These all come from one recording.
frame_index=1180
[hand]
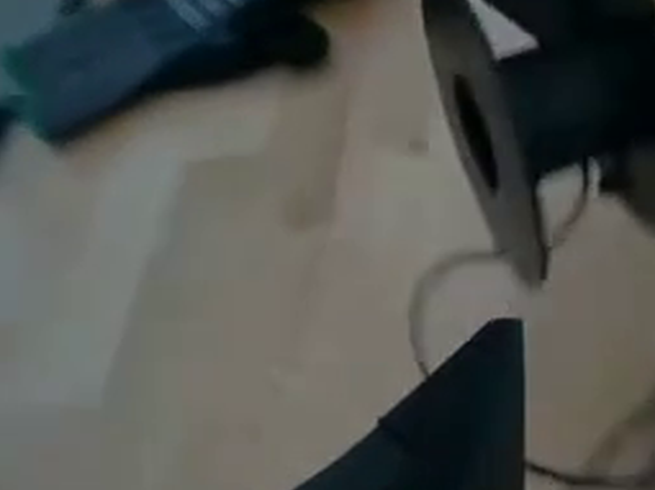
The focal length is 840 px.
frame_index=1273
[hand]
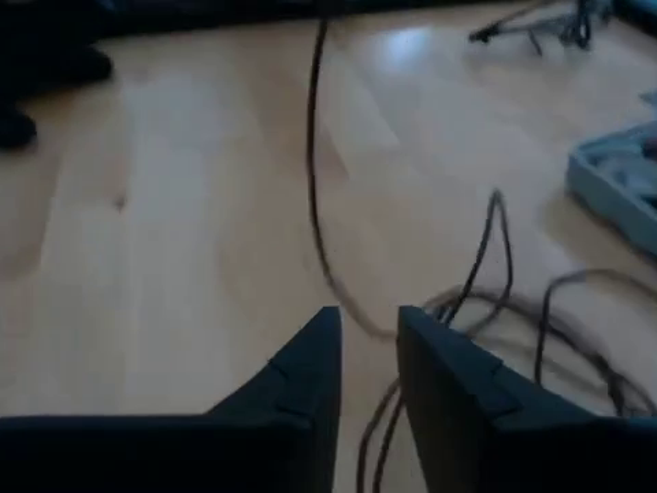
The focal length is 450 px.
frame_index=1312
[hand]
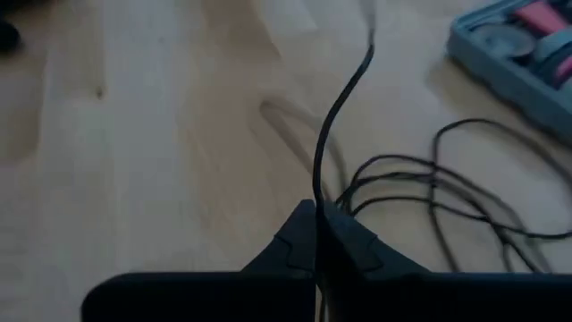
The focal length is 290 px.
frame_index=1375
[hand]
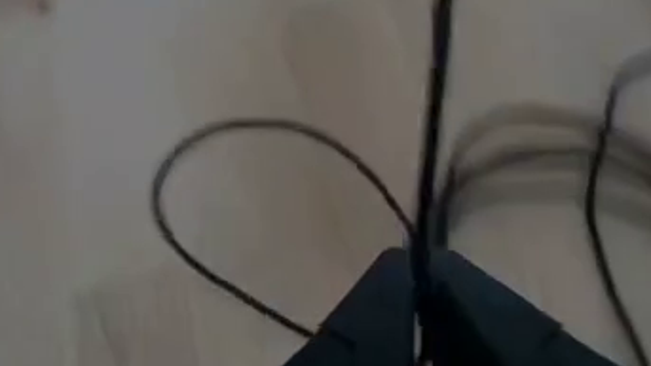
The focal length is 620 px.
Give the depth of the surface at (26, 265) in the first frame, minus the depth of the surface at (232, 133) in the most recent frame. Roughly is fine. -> 0.21 meters
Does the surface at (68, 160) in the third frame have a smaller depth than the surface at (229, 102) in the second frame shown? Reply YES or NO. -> YES
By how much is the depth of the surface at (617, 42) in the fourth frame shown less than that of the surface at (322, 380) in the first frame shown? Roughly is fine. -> 0.12 meters
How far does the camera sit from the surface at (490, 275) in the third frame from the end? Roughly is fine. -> Approximately 0.22 meters
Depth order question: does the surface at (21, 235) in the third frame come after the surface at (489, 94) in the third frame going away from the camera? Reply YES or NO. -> NO
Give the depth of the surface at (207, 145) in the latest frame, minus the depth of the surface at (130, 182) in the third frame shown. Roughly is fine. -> 0.05 meters
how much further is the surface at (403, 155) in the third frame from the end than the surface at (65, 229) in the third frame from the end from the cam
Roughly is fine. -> Approximately 0.05 meters
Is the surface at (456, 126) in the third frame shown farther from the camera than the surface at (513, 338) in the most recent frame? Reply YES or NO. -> YES
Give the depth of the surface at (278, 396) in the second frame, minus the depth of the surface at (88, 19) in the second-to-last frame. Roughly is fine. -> -0.19 meters
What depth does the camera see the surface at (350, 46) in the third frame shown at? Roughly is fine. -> Approximately 0.23 meters
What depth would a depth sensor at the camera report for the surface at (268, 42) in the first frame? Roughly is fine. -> Approximately 0.47 meters
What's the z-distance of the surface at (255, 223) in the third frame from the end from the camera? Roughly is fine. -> Approximately 0.24 meters
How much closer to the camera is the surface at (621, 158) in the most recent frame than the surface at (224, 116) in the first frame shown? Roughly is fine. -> 0.27 meters
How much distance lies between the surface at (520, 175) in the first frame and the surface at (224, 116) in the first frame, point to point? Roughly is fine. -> Approximately 0.32 meters
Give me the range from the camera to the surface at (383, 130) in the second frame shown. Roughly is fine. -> Approximately 0.30 meters
